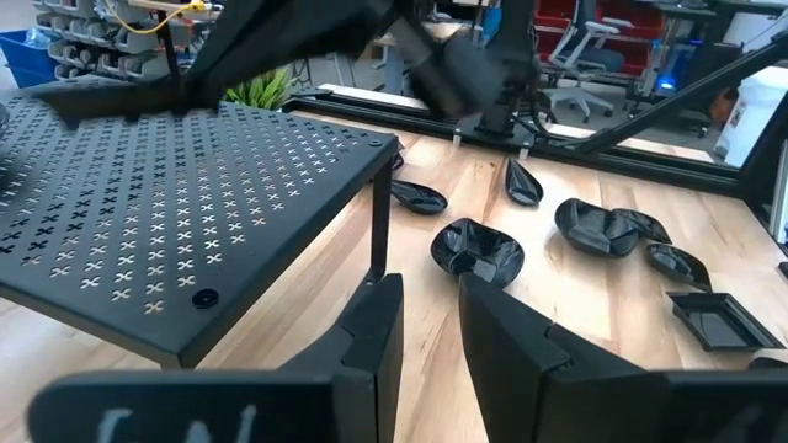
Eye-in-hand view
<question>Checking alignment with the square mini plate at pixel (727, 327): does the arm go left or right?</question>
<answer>right</answer>
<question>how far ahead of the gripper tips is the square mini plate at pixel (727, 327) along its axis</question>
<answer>19.0 cm</answer>
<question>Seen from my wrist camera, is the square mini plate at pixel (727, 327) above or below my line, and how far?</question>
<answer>down 14.1 cm</answer>
